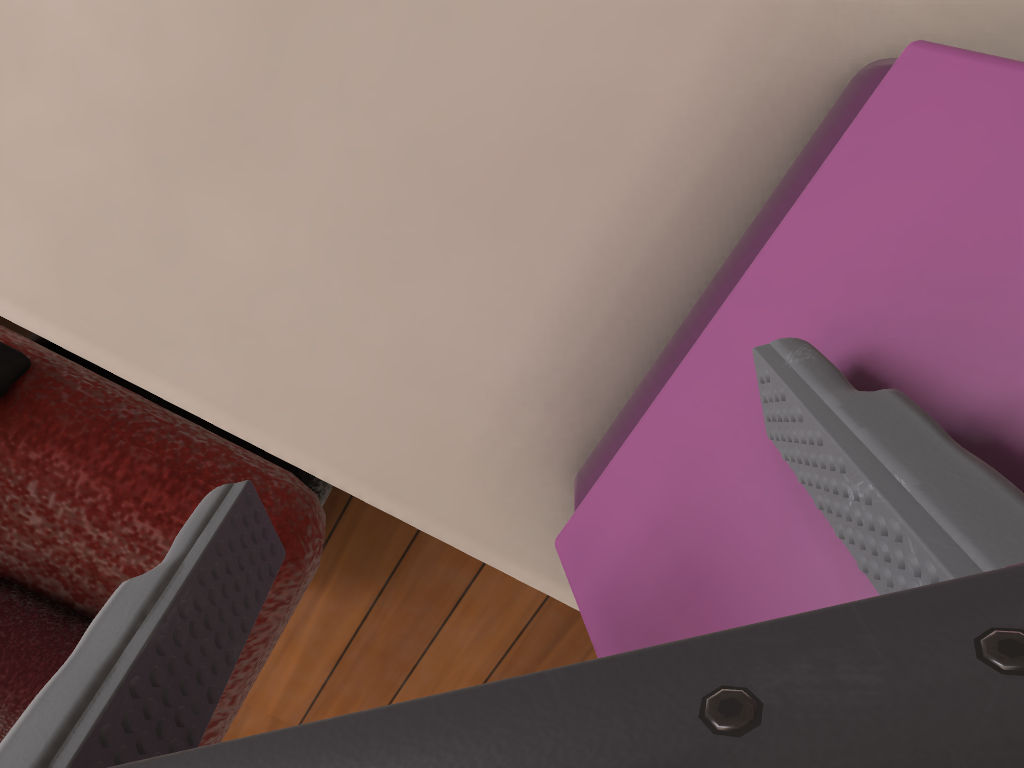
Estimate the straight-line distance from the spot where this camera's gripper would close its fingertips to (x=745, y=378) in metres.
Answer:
0.060

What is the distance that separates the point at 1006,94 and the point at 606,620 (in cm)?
14.0

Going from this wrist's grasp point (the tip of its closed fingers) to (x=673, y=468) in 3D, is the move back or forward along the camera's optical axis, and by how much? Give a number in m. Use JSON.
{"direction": "forward", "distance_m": 0.028}

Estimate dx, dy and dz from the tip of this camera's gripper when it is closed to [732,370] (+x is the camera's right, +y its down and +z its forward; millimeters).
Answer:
(54, -18, 22)

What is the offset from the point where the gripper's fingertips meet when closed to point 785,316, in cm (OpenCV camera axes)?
(6.3, -3.0, 1.3)

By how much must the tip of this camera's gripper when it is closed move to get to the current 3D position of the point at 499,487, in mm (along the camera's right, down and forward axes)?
(-3, 21, 106)

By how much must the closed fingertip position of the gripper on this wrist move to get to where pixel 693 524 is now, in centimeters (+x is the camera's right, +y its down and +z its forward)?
(4.3, 1.7, 1.6)

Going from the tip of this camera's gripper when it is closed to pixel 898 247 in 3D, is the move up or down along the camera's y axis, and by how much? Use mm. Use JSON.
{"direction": "up", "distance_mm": 42}

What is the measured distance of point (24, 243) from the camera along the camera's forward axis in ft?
0.788

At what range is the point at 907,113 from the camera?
0.514 ft

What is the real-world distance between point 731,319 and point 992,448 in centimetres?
7.3

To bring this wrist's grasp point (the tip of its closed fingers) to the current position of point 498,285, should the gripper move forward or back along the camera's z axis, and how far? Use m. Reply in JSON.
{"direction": "forward", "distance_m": 0.078}

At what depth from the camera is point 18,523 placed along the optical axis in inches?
18.56

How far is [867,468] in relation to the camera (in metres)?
0.101

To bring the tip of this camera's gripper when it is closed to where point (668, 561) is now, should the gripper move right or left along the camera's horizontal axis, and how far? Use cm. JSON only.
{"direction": "right", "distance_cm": 3.8}

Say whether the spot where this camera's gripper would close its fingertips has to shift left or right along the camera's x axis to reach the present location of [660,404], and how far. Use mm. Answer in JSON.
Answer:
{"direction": "right", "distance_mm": 40}

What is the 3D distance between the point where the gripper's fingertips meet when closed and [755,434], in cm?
5.6

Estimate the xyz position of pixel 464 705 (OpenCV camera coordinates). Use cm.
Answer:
(-0.4, 2.8, 6.5)

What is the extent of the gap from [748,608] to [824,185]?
0.314 ft

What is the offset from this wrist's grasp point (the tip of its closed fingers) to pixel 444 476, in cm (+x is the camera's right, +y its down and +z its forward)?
(-2.2, 1.7, 10.6)
